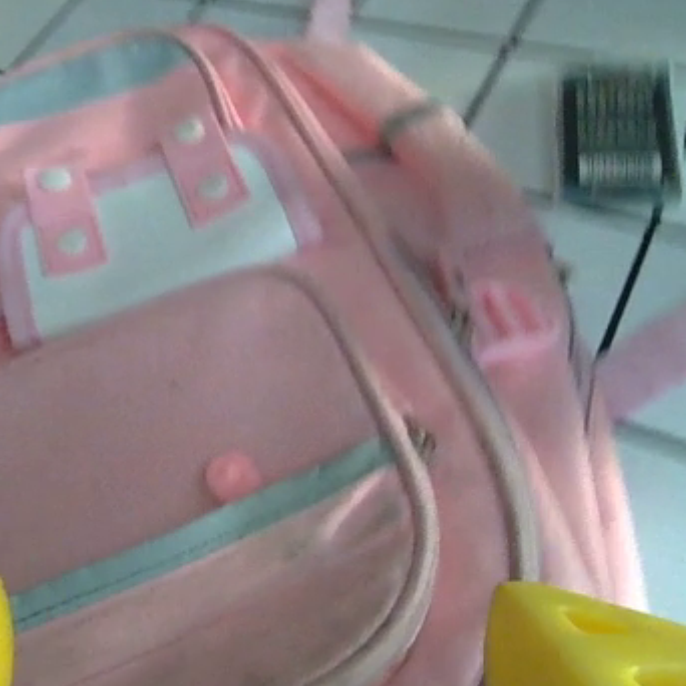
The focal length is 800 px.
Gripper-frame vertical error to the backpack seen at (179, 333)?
down 4.4 centimeters
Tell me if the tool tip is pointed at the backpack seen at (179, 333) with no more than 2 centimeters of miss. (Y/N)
N
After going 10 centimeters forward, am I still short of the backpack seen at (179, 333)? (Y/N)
Y
